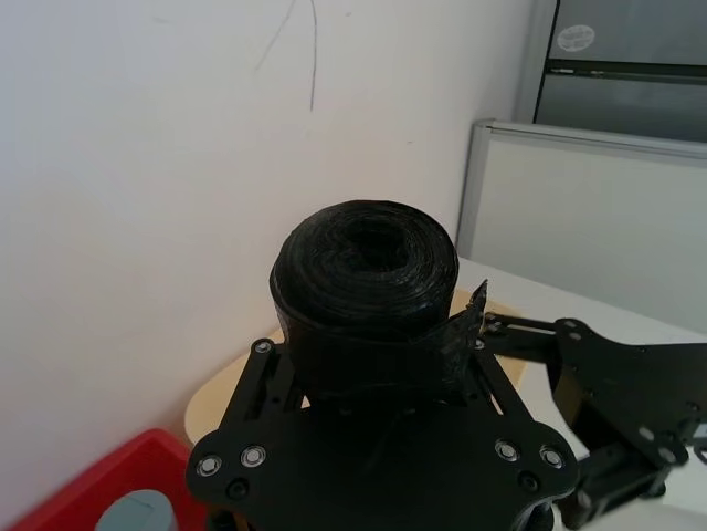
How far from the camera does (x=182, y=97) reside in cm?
31.8

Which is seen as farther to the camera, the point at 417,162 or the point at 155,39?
the point at 417,162

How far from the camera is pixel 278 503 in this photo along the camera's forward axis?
0.107 metres

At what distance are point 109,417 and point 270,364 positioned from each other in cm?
28.4

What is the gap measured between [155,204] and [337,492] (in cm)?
28.5

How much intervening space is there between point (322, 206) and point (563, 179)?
1.515 ft

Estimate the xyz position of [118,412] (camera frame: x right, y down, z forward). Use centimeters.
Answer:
(-19.7, 12.3, 36.3)

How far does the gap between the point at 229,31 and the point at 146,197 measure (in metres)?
0.141

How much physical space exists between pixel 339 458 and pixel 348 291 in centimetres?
4.7

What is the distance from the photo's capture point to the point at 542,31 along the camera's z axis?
0.863 metres

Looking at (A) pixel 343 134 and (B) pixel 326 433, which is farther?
(A) pixel 343 134

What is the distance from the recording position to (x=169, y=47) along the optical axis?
0.971 feet

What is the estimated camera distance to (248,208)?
414mm

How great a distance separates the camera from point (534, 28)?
86.7cm

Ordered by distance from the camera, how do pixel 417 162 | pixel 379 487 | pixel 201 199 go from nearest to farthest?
pixel 379 487 → pixel 201 199 → pixel 417 162

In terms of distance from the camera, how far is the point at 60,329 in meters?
0.301

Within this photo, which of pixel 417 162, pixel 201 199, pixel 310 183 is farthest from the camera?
pixel 417 162

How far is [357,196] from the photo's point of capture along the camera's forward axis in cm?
56.0

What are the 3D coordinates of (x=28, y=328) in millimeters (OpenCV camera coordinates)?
(-214, 40, 283)

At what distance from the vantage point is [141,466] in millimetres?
376

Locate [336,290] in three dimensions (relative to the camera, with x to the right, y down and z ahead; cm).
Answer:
(-0.4, 0.6, 11.6)

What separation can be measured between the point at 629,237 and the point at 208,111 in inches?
26.95
